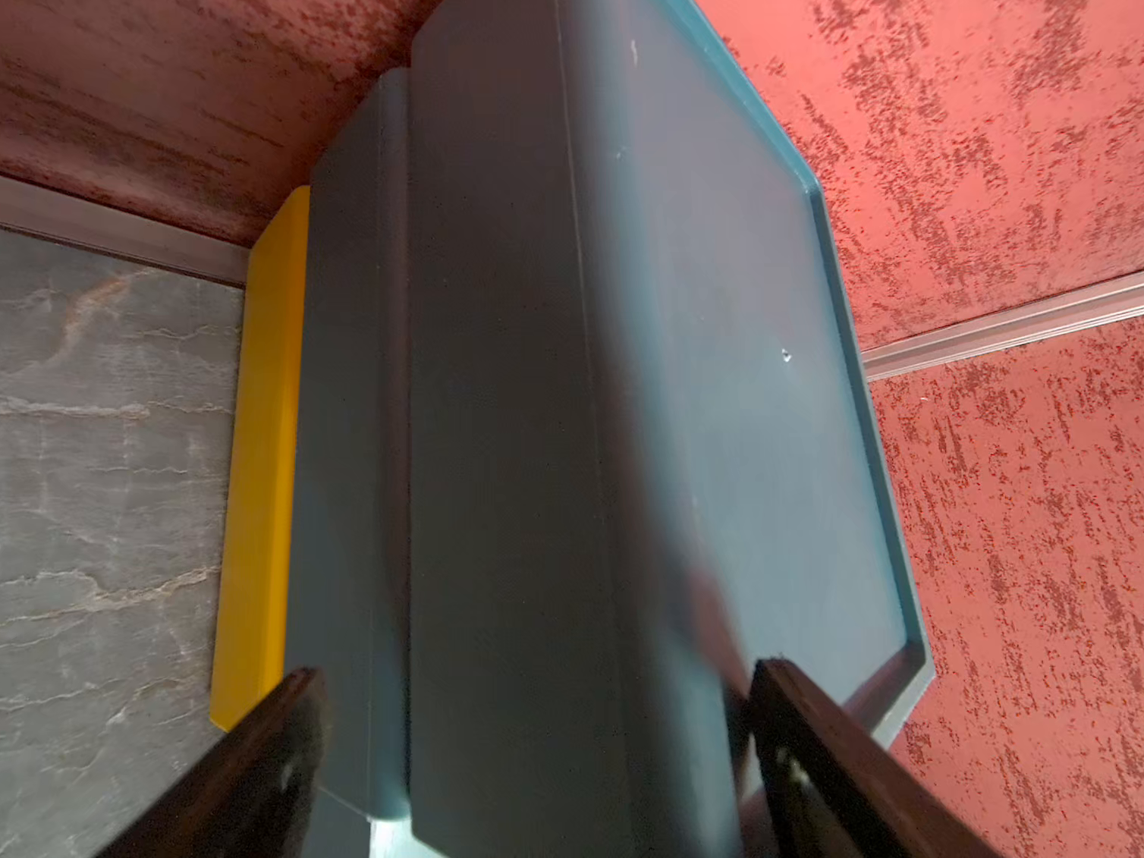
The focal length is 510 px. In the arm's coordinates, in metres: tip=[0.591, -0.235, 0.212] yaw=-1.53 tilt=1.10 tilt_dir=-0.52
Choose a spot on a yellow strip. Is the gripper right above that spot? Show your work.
Yellow strip: at (265, 432)
Spot straight below the gripper: (540, 688)
Offset right in the image ~ -0.015 m
Offset up in the image ~ 0.077 m
Image right, in the arm's axes = (cos(yaw), sin(yaw)) = (cos(-1.53), sin(-1.53)) = (0.041, -0.999)
Image up, in the arm's axes = (-sin(yaw), cos(yaw)) = (0.999, 0.041)
Move = offset right * image right + offset up * image up = -0.015 * (0.041, -0.999) + 0.077 * (0.999, 0.041) = (0.076, 0.018) m
Goal = tip + move = (0.591, -0.235) + (0.076, 0.018) = (0.667, -0.217) m
Distance to move = sqrt(0.076**2 + 0.018**2) = 0.078 m
Lined up (within 0.02 m)? 0.078 >= 0.02, so no
